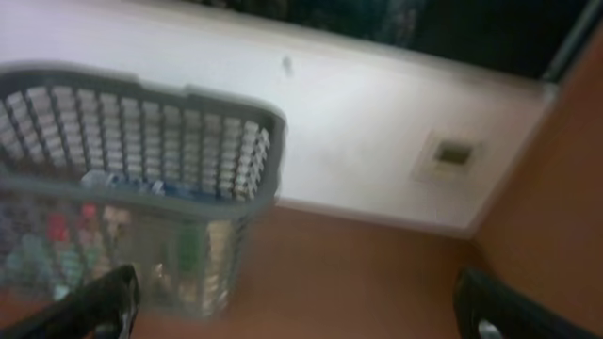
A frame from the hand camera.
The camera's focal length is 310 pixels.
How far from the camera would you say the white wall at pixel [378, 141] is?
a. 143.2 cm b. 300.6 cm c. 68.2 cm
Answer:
c
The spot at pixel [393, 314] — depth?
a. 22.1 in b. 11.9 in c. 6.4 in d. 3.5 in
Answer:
a
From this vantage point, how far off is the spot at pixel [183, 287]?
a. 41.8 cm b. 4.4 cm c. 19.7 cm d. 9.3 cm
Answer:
a
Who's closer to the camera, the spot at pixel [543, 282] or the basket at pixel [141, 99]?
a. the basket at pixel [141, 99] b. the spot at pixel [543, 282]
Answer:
a
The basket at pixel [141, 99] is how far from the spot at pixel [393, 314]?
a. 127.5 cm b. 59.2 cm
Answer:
b
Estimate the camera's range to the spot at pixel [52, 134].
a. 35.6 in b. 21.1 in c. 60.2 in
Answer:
b
